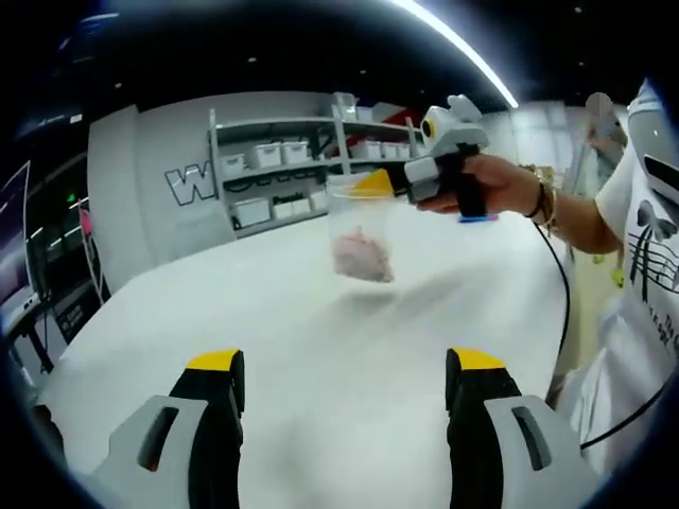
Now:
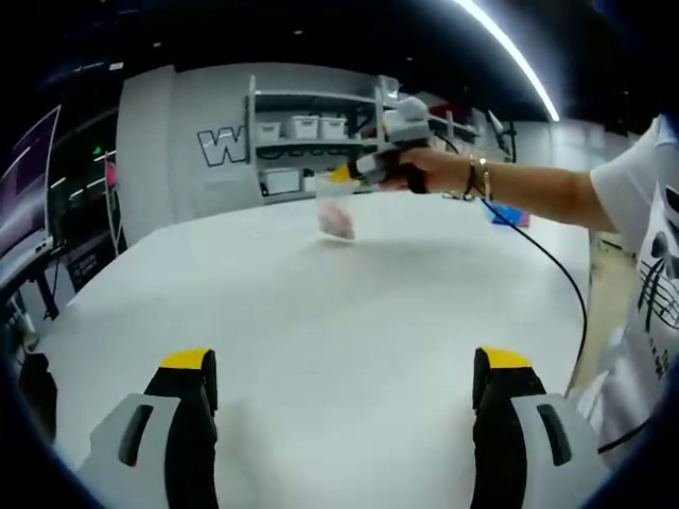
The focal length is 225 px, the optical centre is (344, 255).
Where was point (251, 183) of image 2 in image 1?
[223, 218]
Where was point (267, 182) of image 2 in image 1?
[239, 215]
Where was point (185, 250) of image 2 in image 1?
[163, 295]
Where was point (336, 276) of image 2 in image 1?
[303, 303]
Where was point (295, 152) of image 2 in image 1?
[262, 181]
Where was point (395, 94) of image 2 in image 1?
[353, 109]
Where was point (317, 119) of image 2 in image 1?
[279, 145]
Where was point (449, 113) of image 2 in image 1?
[408, 120]
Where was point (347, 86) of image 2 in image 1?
[304, 108]
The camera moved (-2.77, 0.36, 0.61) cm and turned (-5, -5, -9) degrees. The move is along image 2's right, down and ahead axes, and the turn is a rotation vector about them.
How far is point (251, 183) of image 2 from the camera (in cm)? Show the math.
Match in image 1: (223, 218)
Lens distortion: too large to triangulate
Estimated depth ≈ 145.6 cm
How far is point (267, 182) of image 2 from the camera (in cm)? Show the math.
Match in image 1: (239, 215)
Lens distortion: too large to triangulate
Estimated depth ≈ 283.9 cm
